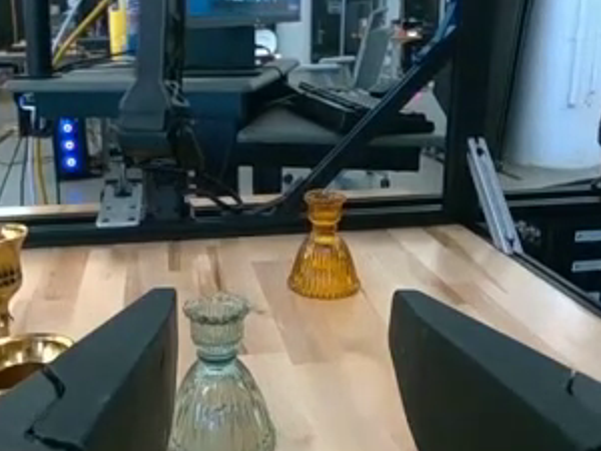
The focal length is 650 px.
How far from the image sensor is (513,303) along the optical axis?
0.622 m

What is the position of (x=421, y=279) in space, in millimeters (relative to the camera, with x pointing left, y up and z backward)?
(-117, -53, -662)

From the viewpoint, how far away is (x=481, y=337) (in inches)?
3.48

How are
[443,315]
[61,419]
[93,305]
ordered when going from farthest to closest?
[93,305] > [443,315] > [61,419]

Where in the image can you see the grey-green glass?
(219, 389)

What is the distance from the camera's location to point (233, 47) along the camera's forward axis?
126.3cm

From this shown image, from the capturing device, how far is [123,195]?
2.620 ft

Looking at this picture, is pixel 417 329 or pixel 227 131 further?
pixel 227 131

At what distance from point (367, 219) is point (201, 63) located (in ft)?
1.980

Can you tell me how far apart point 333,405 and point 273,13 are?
1.031m

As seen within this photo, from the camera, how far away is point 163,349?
89 mm

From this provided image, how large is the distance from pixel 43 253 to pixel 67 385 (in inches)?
26.48

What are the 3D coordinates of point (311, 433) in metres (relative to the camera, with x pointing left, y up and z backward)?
(-0.006, -0.137, -0.436)

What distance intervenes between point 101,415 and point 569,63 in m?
3.500

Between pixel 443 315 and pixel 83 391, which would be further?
pixel 443 315

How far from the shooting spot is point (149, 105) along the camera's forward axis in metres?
0.700

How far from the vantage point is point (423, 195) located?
0.877 metres

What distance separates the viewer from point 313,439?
1.408 ft
